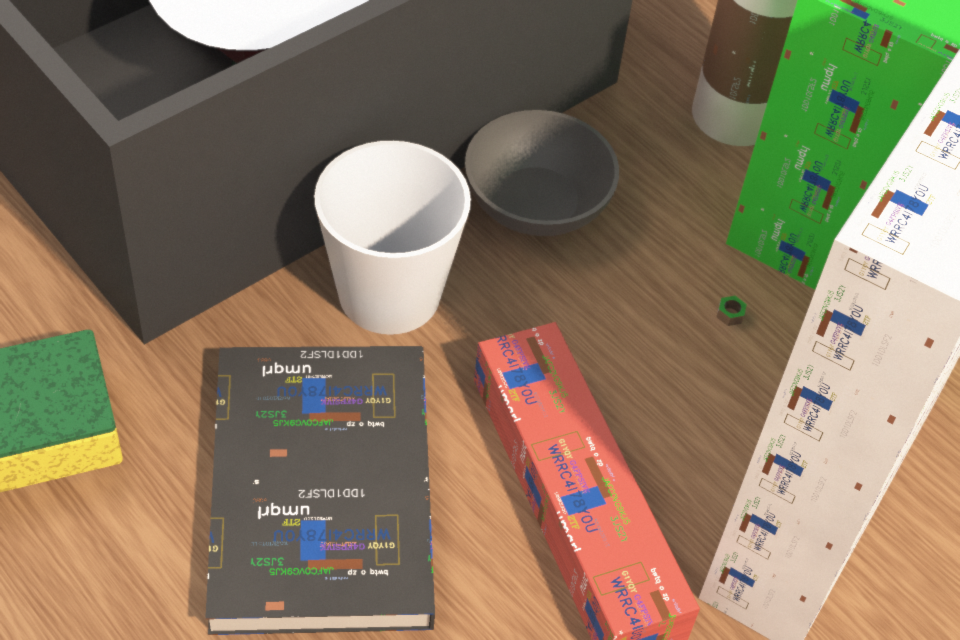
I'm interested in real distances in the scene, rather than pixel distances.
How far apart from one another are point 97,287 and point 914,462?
0.497 meters

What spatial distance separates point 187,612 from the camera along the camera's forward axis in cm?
83.4

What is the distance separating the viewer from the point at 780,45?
99.6cm

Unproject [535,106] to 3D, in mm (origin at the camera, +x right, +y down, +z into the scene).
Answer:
(37, -141, 1047)

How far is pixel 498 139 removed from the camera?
1.027 meters

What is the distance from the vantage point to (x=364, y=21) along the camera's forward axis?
869mm

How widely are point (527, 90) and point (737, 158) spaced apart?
5.96 inches

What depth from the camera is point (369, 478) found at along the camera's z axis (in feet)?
2.849

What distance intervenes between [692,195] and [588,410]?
219 millimetres

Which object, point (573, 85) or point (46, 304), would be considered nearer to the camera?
point (46, 304)

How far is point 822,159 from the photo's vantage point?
0.917 m

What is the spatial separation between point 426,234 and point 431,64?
0.103 metres

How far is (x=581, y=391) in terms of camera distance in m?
0.888

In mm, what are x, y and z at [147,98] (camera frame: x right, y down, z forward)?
(-222, -148, 1054)

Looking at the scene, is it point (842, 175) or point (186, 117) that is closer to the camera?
point (186, 117)

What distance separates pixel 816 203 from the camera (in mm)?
943

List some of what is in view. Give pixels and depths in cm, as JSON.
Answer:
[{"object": "bowl", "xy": [541, 172], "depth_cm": 103.5}, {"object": "nut", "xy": [734, 305], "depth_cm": 97.9}]

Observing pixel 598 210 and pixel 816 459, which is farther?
pixel 598 210
